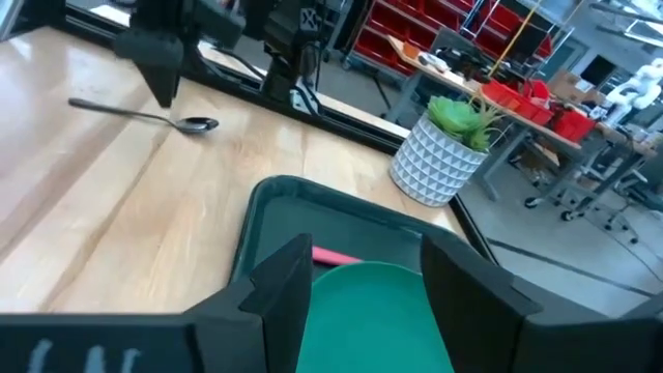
In camera coordinates, the spoon at [197, 124] has a depth of 458 mm.
Relative to the jaws, the side-to-side position of the spoon at [197, 124] is 197 mm to the left.
